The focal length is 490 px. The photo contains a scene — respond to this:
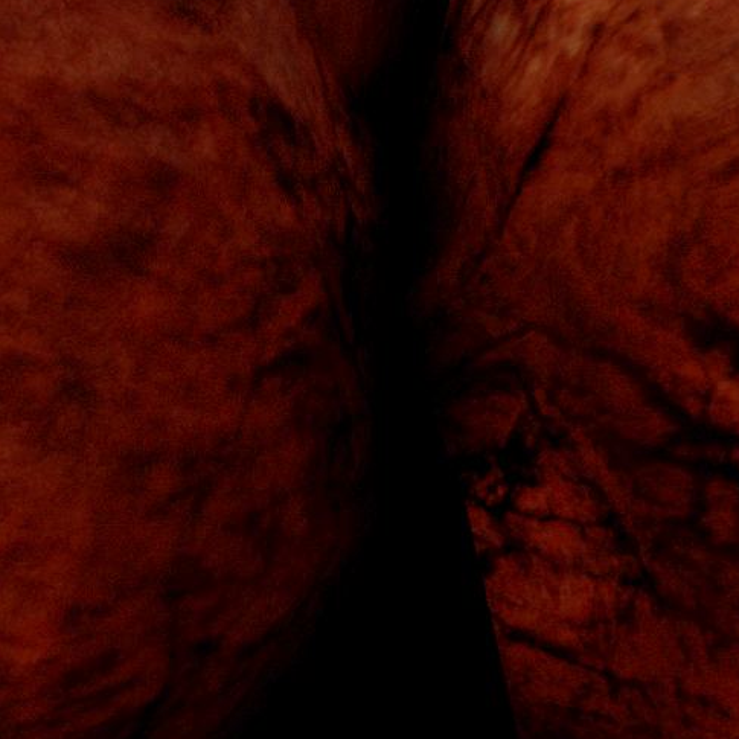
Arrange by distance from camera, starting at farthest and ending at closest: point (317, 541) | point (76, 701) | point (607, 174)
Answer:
point (317, 541) > point (607, 174) > point (76, 701)

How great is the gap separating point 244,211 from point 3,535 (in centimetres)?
182

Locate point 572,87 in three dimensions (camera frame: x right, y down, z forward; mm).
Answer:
(1416, -1976, 3420)

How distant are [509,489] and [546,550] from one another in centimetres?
56

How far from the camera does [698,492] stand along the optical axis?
325cm

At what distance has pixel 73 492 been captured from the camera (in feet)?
6.76

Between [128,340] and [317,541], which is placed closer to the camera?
[128,340]

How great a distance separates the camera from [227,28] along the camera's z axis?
2.37 m

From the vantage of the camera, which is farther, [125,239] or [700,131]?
[700,131]

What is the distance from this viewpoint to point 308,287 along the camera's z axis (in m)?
3.09

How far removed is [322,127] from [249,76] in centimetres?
77

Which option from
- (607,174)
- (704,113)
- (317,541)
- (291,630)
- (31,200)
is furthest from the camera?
(291,630)

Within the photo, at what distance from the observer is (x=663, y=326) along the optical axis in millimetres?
3201

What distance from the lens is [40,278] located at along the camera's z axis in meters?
2.02

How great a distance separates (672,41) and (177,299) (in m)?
3.14

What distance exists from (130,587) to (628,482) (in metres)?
3.31

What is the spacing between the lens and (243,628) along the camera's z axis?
3267 mm

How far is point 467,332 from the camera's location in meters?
4.68

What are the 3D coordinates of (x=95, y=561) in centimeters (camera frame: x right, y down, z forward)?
(-122, 85, 216)

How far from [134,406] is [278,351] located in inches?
36.8

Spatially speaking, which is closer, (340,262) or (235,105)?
(235,105)

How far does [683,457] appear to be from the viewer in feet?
10.8

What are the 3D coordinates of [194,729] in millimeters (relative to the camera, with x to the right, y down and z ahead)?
(-1160, 2372, 3222)
